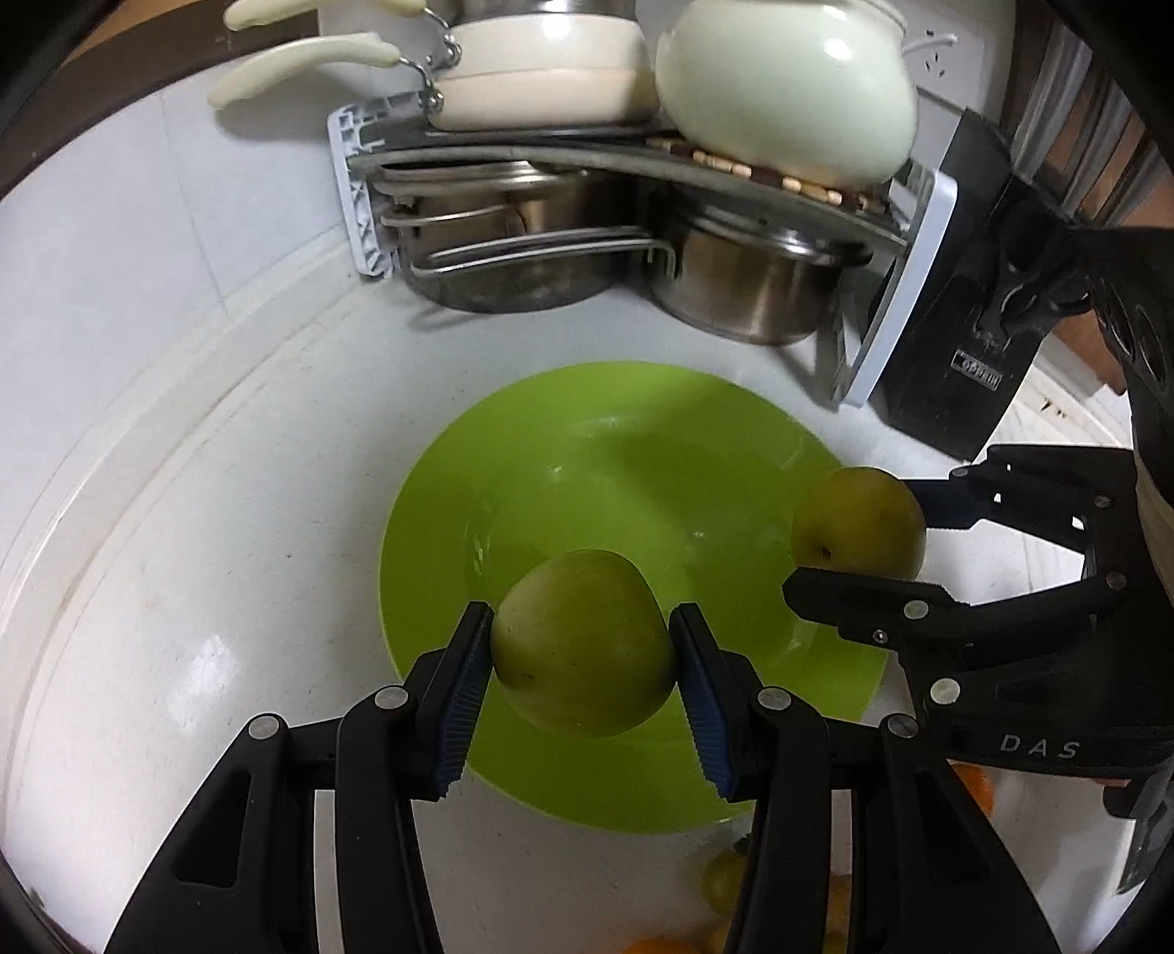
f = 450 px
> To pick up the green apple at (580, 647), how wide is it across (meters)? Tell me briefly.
About 0.042 m across.
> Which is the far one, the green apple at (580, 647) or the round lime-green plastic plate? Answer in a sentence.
The round lime-green plastic plate is deeper.
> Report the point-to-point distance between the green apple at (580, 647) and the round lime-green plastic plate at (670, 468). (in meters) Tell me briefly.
~0.138 m
